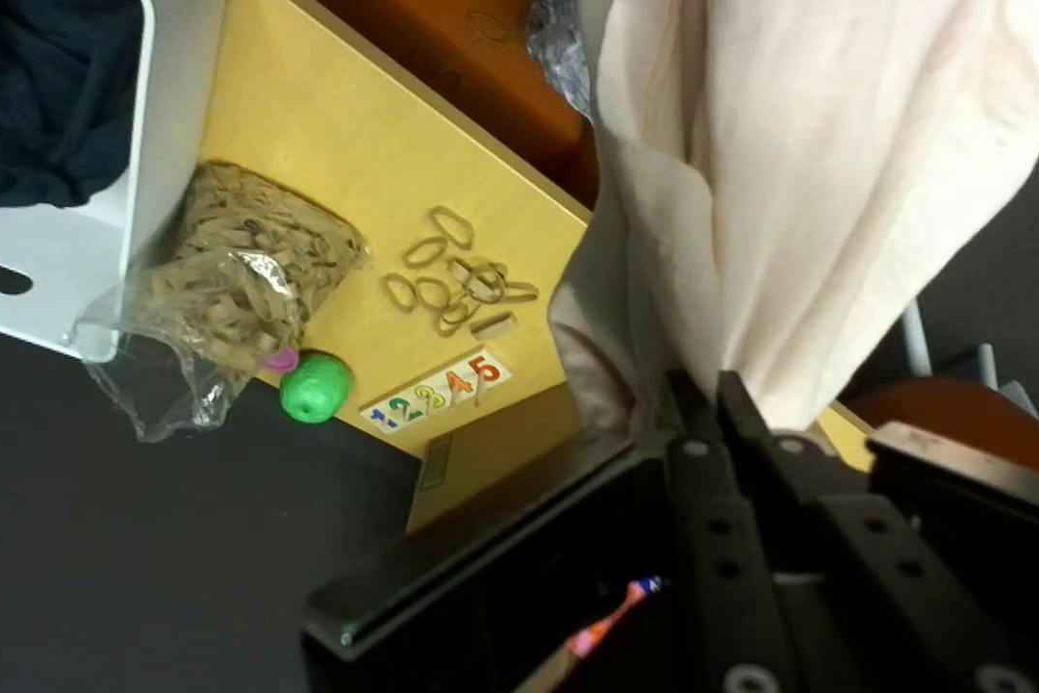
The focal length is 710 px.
> Picture the camera frozen in place: which way must the green ball seen at (316, 387) move to reach the horizontal centre of the image?
Right
> Camera directions only: what left/right, up/down and forward/back move takes the green ball seen at (316, 387) to the number board seen at (437, 390)? I need it in meters.
Right by 0.122 metres / down by 0.008 metres / forward by 0.076 metres
> Check this for me: is the green ball seen at (316, 387) wider than 0.2 metres? Return a boolean.
False
